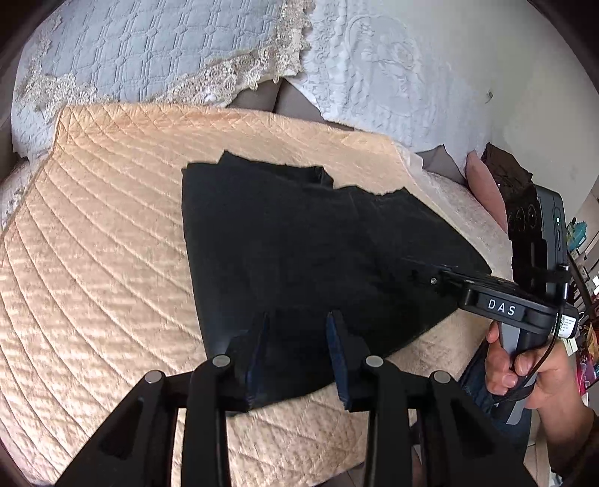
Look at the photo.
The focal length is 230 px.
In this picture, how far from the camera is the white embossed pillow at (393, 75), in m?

Looks like 0.494m.

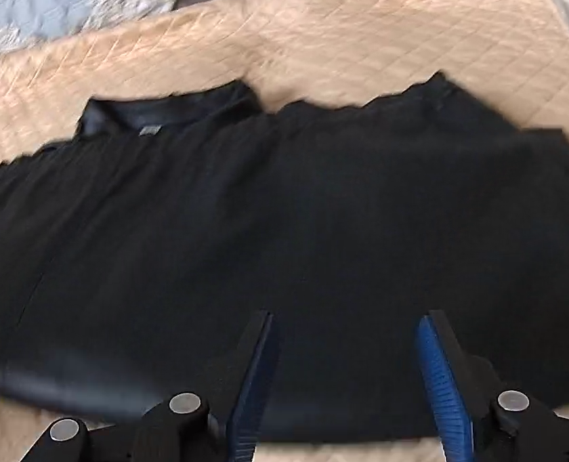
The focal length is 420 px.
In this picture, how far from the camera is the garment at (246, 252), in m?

Looks like 0.249m.

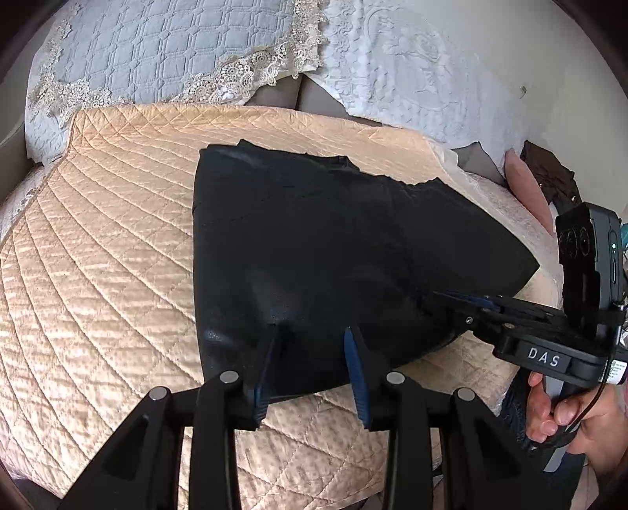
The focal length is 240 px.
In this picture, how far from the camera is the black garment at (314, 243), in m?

Looks like 0.166m.

